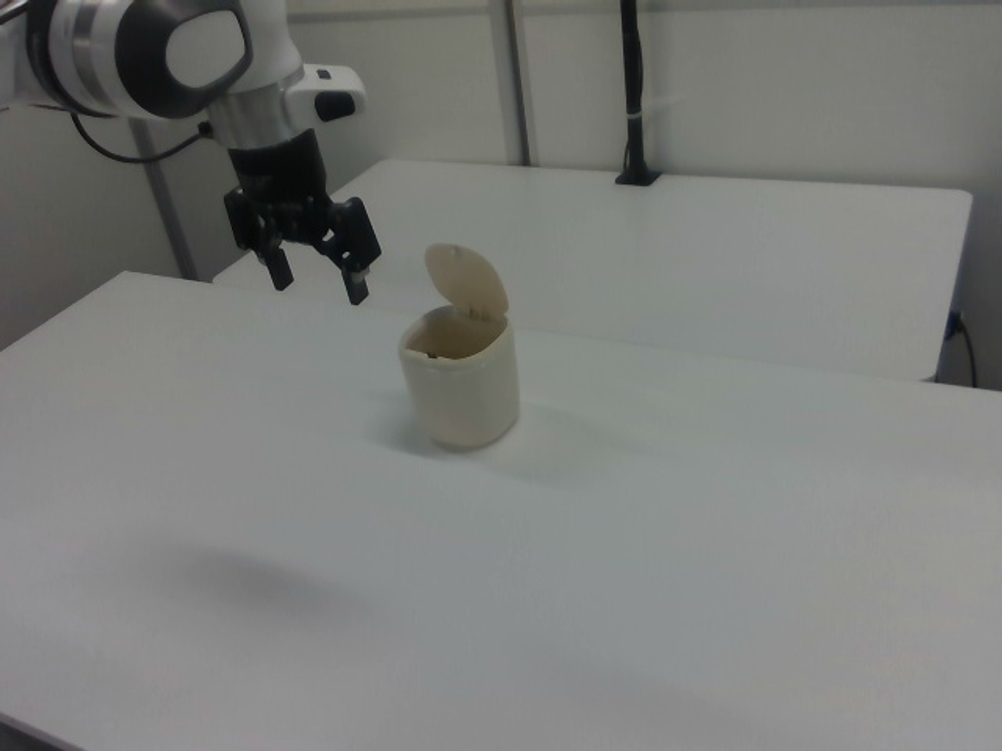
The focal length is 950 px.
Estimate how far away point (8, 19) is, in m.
0.685
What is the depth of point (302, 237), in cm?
85.0
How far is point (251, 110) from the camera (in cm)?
75.6
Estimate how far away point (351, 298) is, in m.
0.881
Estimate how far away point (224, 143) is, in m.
0.784
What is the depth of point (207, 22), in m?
0.669
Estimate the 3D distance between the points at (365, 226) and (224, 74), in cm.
19.0
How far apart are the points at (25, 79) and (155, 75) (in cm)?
12.0
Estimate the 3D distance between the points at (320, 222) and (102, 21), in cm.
24.6
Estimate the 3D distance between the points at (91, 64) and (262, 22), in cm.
13.4
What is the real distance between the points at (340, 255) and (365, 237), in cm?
3.1
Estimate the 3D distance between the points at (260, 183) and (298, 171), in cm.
3.3
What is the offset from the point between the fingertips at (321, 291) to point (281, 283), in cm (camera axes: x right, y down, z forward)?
-4.2, -0.9, 1.1
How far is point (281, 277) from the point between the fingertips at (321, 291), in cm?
4.5
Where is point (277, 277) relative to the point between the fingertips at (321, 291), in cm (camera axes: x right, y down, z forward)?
-4.4, -1.4, 0.6
